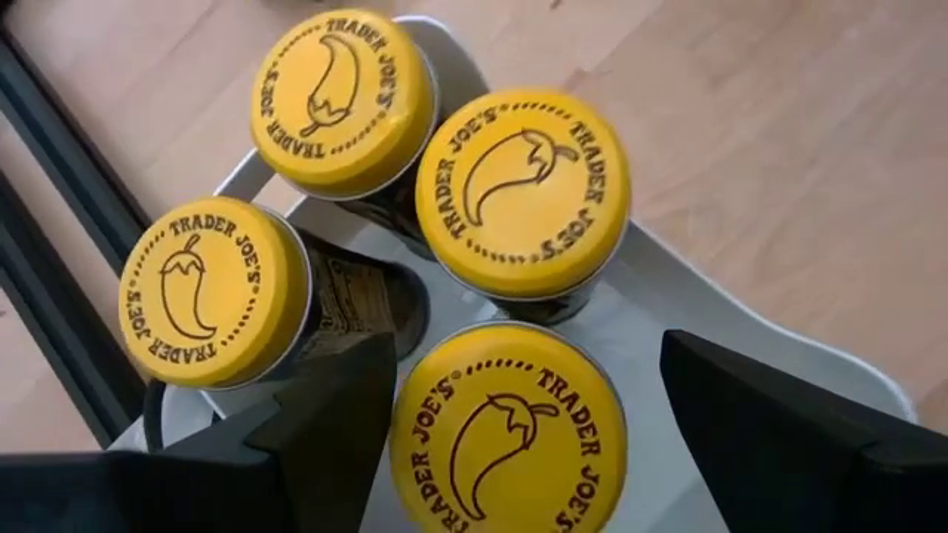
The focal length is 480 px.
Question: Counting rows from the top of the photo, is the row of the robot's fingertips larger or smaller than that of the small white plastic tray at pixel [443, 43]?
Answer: larger

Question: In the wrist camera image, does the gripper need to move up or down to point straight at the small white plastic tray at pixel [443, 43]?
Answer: up

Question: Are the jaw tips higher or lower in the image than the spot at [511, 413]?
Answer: higher

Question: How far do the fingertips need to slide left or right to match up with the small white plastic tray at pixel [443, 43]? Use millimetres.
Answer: left: 21

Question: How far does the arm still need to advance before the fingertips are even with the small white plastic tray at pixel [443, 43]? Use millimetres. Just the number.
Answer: 70

